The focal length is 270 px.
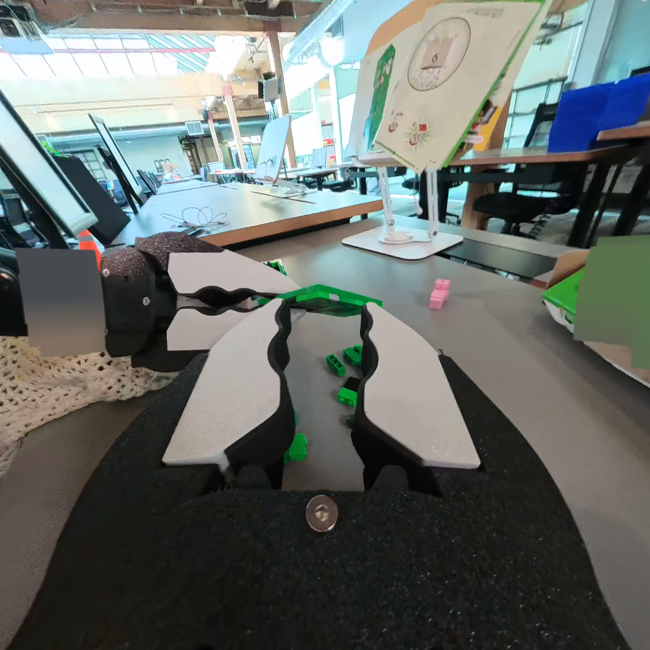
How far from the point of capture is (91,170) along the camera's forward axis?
185.04 inches

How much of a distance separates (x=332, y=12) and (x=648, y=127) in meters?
5.14

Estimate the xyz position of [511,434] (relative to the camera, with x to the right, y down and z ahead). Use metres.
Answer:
(0.046, 0.027, 0.068)

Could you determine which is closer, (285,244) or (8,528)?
(8,528)

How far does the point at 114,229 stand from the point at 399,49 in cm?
96.8

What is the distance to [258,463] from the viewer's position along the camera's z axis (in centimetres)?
6.9

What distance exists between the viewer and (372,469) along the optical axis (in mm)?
181

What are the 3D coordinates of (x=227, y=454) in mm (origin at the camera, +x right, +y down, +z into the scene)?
(-22, 30, 62)

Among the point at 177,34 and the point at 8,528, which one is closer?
the point at 8,528

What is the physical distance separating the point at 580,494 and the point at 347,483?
0.446ft

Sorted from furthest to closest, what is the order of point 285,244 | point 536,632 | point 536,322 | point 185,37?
point 185,37 → point 285,244 → point 536,322 → point 536,632

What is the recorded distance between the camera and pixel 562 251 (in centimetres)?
45.2

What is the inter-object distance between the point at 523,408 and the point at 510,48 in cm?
40.8

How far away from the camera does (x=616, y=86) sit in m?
1.14

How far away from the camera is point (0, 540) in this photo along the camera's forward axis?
0.573 feet

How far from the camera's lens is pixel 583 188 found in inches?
70.75

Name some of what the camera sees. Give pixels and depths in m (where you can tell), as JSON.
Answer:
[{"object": "white stand", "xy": [404, 242], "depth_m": 0.571}, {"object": "booklet", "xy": [439, 88], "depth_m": 0.376}, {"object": "grey table", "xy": [457, 351]}, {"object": "crocheted cloth", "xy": [52, 380], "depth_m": 0.247}]

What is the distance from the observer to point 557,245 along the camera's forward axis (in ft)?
1.56
